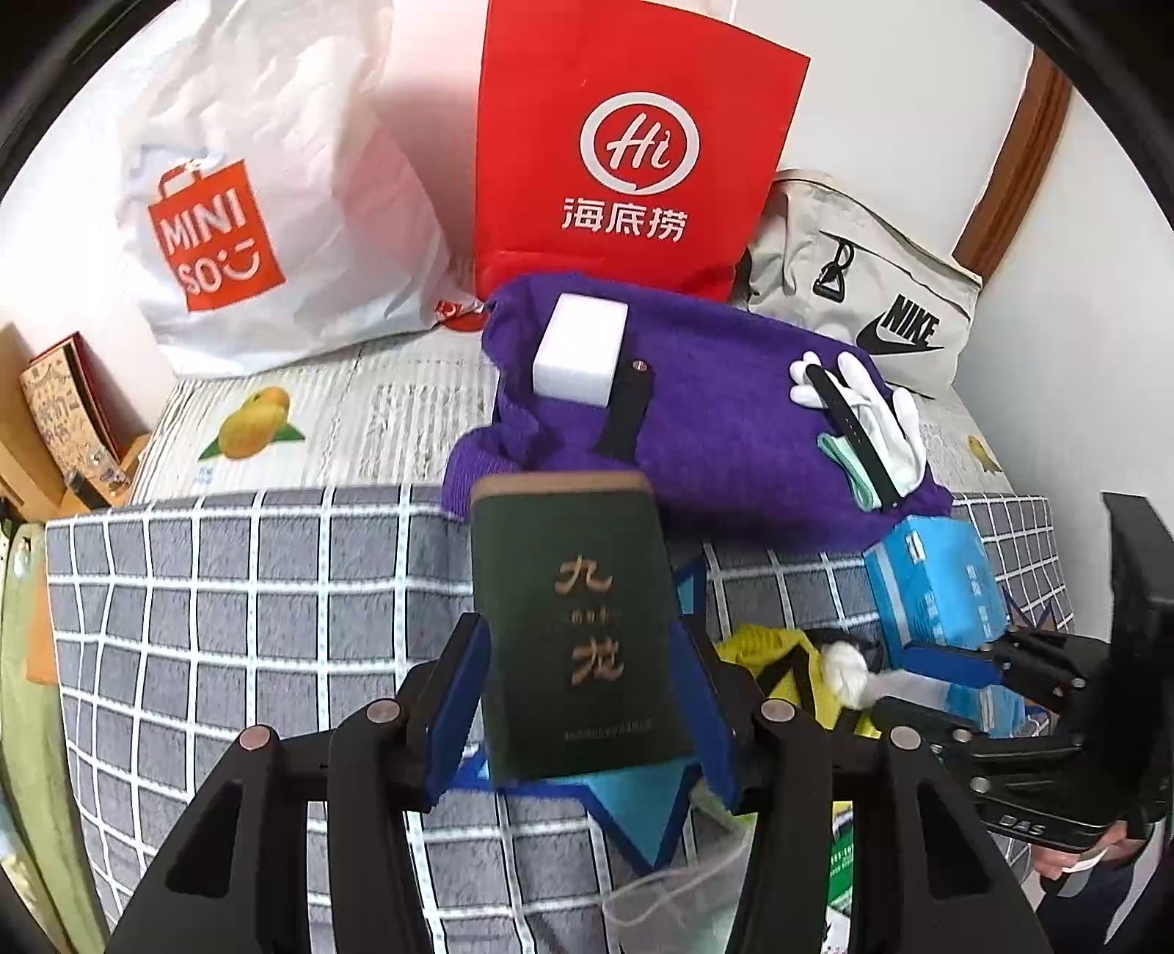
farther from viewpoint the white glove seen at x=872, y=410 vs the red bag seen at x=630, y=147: the white glove
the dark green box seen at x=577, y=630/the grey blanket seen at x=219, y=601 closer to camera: the dark green box
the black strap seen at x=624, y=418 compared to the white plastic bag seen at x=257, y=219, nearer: the white plastic bag
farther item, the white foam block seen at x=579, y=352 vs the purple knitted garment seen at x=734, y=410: the purple knitted garment
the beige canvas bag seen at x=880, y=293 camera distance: 32.7 centimetres
